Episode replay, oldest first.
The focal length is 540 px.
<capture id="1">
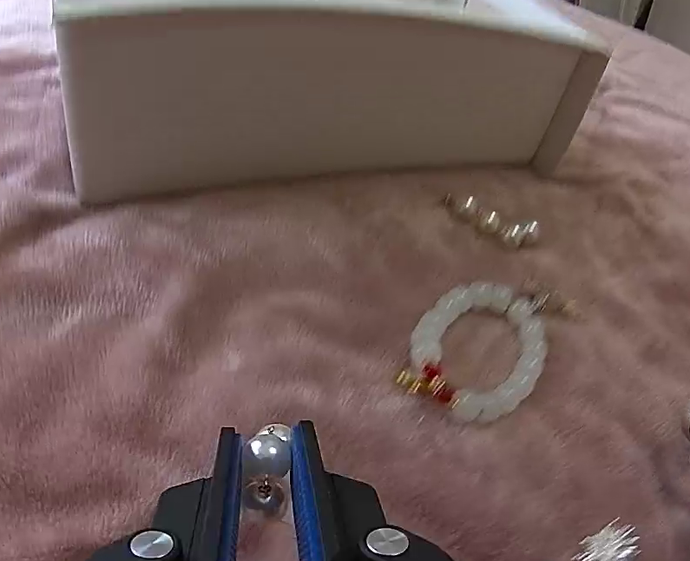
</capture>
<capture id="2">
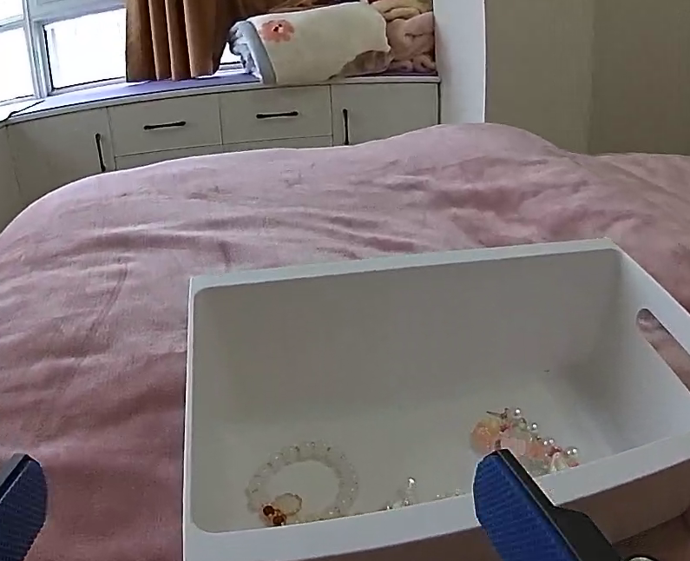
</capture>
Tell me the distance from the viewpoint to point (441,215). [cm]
61.7cm
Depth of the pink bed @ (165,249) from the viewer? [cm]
54.0cm
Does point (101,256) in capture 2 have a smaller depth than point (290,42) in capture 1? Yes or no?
no
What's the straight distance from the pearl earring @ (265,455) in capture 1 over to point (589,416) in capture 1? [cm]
13.4cm
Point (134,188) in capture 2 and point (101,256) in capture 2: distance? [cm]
17.2cm
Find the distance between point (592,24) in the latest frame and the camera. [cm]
136.3cm
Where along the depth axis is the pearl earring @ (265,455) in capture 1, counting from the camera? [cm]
11.6cm
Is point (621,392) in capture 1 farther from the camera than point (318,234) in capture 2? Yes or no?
no
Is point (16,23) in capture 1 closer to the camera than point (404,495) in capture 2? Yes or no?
no
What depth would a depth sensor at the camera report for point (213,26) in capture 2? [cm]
182.3cm
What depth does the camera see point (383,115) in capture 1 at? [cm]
25.4cm
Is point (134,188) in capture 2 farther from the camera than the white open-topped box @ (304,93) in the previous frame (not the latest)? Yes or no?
yes
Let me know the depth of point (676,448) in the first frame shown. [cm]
18.5cm
